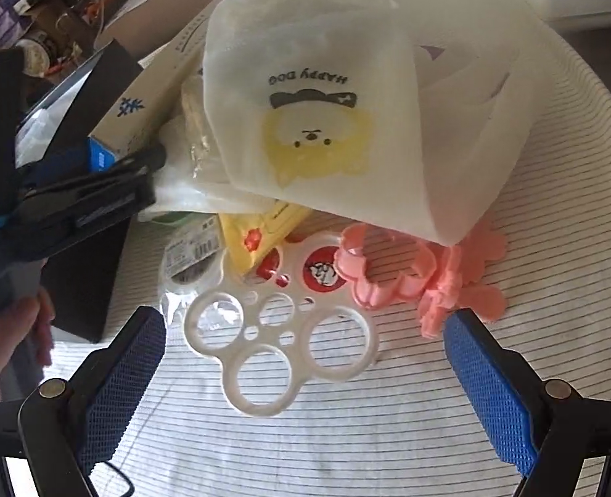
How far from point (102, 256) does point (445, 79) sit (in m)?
0.330

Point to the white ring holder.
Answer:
[279,345]

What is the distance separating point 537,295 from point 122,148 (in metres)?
0.268

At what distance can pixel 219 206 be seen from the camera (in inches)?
8.40

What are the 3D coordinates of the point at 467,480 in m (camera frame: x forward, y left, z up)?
(0.145, -0.075, -0.113)

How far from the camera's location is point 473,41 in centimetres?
24.4

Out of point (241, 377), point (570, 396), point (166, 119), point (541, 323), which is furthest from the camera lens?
point (166, 119)

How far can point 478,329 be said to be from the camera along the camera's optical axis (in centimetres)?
9.6

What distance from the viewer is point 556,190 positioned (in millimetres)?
175

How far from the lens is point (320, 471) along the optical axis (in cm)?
18.1

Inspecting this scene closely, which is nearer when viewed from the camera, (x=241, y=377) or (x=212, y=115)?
(x=212, y=115)

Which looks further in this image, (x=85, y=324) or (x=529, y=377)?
(x=85, y=324)

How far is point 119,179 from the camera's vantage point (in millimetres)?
187

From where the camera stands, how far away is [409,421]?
17.2 cm

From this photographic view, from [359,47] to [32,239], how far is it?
19.4cm

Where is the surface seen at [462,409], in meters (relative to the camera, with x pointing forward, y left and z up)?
(0.162, -0.075, -0.080)

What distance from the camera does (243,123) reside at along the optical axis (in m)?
0.186

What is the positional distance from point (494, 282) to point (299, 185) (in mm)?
111
